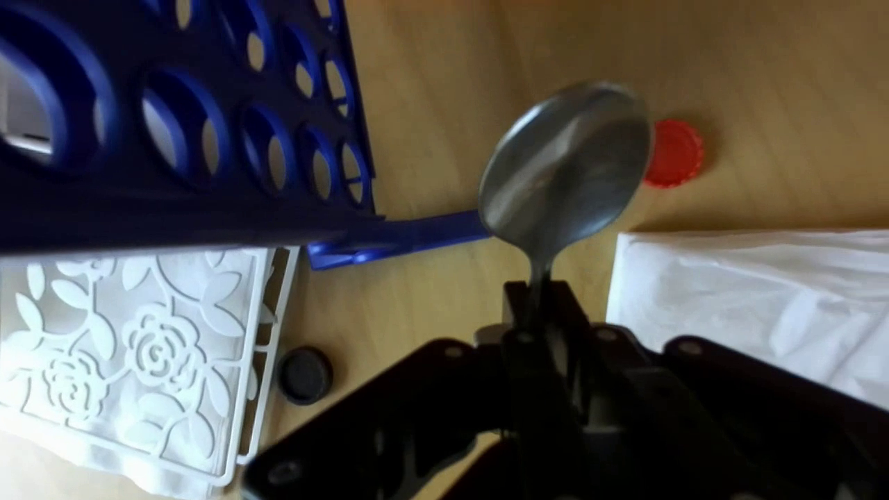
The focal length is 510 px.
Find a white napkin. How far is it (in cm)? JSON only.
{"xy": [751, 305], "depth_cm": 23.5}
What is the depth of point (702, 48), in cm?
24.0
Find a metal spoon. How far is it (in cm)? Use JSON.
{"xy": [569, 167], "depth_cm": 13.6}
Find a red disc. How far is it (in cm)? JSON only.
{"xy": [674, 153], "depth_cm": 24.2}
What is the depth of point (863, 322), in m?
0.225
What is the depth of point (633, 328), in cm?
25.1
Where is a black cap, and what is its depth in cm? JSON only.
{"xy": [304, 376], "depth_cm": 28.1}
